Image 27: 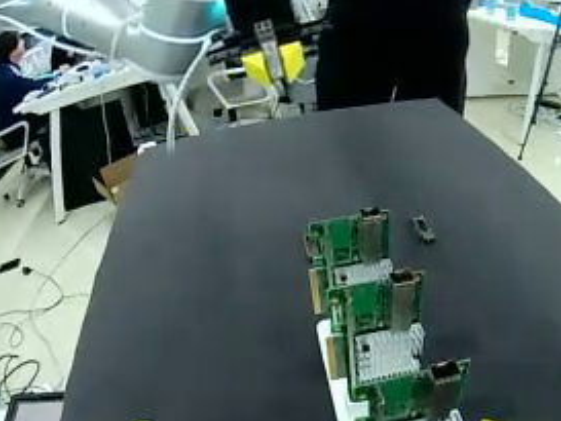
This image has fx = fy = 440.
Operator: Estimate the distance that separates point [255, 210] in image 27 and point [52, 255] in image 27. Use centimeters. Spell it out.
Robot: one hundred ninety-one centimetres
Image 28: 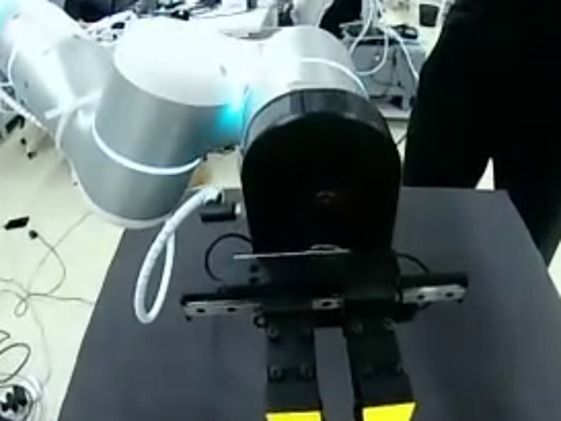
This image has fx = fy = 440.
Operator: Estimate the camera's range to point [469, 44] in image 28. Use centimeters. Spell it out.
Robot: seventy-four centimetres
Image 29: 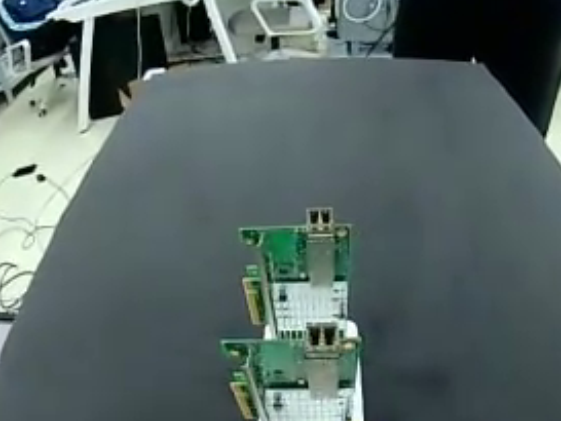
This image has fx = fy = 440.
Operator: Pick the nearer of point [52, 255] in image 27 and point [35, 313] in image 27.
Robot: point [35, 313] in image 27
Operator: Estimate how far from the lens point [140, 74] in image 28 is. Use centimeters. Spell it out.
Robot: twenty-nine centimetres
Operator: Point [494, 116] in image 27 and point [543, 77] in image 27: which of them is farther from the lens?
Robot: point [494, 116] in image 27
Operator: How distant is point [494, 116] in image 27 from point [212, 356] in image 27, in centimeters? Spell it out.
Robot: two hundred ninety-two centimetres
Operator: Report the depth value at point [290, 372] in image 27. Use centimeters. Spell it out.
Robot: thirty-nine centimetres
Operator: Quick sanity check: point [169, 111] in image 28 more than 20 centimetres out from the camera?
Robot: yep
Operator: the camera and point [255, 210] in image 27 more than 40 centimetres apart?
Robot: yep
